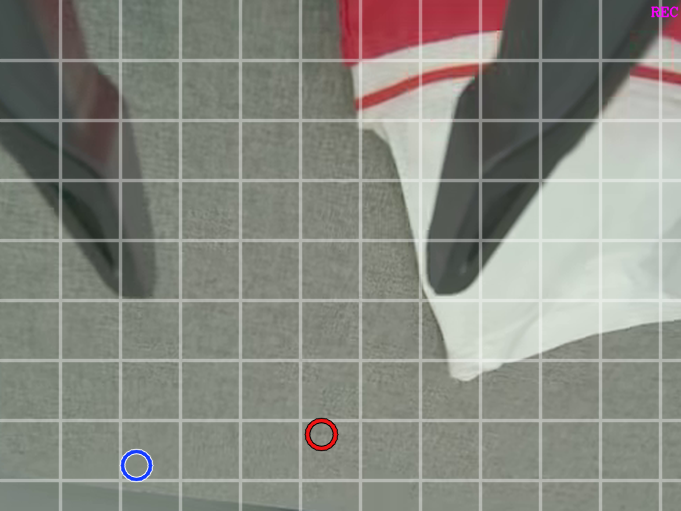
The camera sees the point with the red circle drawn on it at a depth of 30.6cm.
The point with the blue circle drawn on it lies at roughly 32.3cm from the camera.
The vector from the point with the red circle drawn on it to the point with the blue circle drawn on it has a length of 9.6cm.
